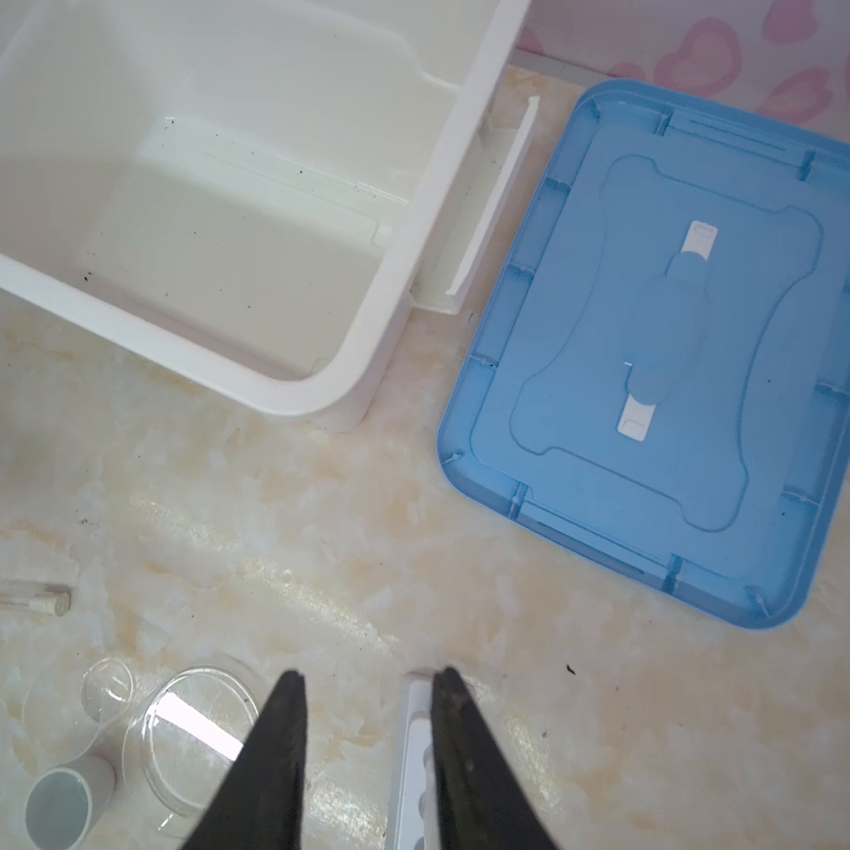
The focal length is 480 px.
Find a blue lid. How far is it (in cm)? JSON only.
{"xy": [778, 411], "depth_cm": 32.1}
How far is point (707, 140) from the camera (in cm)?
36.6
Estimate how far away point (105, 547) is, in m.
0.357
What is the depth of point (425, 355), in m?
0.361
